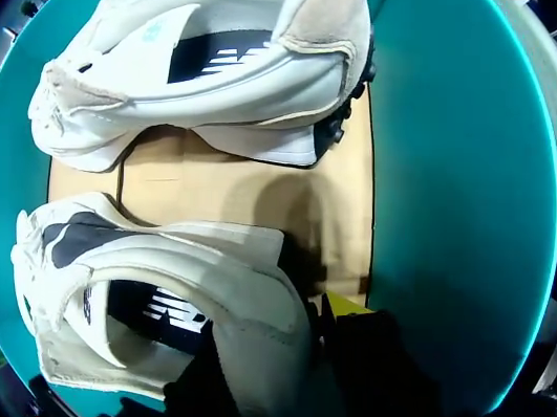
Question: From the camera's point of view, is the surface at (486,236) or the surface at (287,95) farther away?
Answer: surface at (287,95)

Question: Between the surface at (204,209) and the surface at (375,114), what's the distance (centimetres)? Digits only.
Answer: 14.5

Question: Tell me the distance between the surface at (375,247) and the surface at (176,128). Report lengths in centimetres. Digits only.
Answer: 17.8

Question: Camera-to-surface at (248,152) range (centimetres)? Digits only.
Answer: 14.1

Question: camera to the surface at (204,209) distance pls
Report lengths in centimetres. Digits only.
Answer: 15.6

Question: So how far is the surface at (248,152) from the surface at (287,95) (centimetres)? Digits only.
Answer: 6.9

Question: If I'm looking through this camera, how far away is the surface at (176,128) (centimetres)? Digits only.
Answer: 15.5

